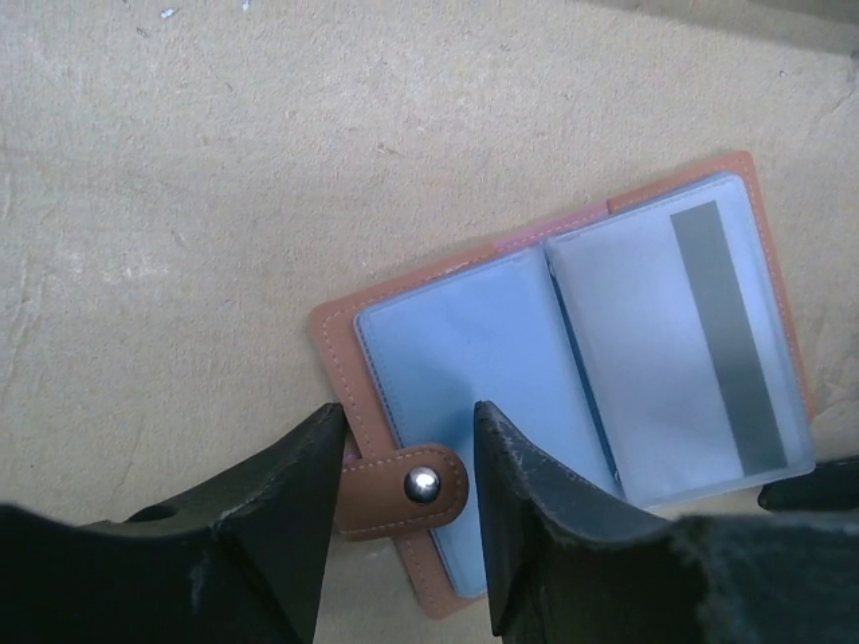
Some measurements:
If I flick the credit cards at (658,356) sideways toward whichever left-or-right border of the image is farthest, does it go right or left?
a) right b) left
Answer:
b
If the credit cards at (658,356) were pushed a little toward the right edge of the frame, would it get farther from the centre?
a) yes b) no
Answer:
a
